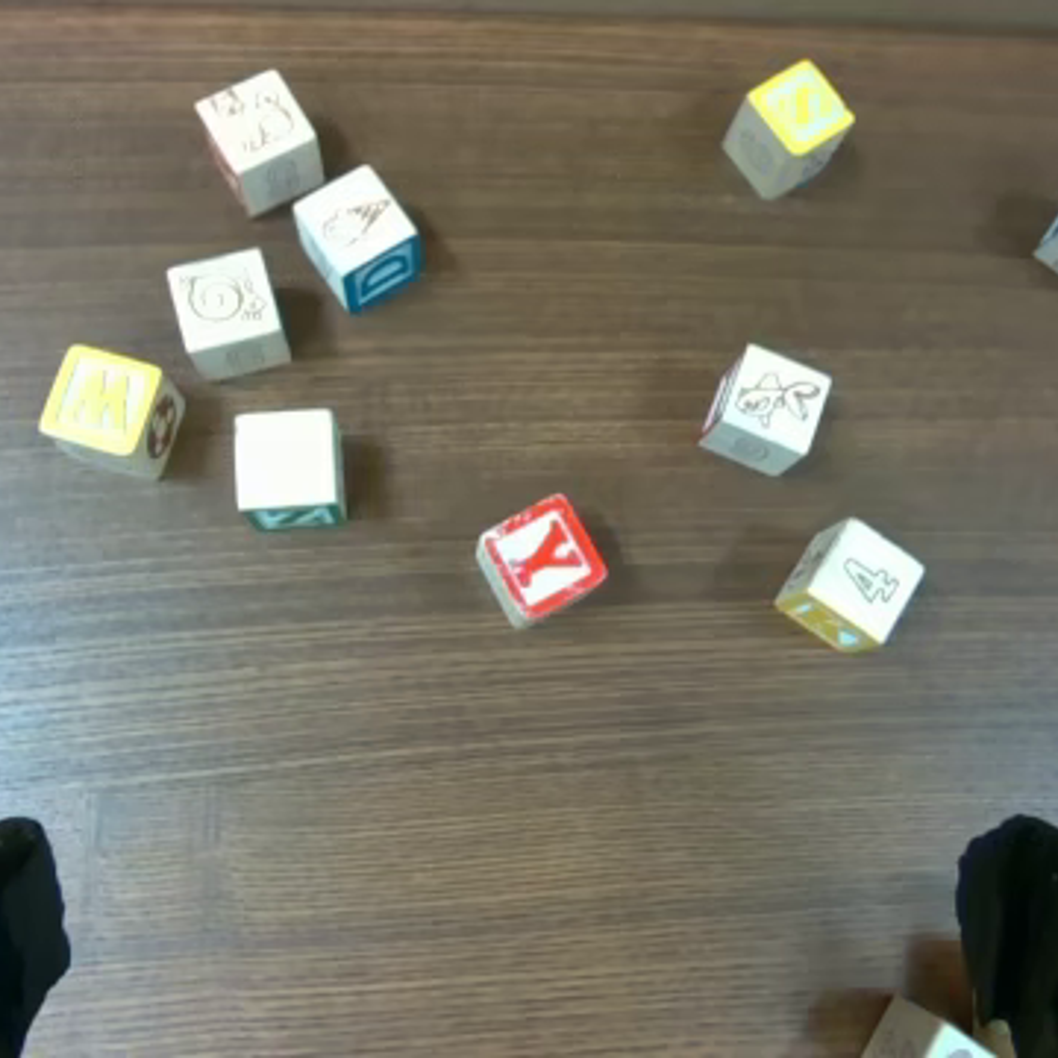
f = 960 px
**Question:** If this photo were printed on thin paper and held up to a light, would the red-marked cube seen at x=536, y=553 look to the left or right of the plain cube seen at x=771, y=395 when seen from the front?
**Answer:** left

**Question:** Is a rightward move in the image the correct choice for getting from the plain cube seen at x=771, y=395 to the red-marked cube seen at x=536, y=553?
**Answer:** no

